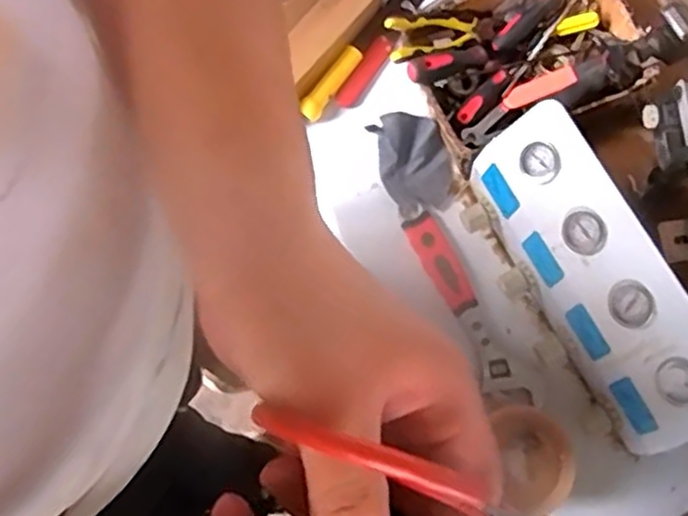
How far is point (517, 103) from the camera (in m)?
0.891
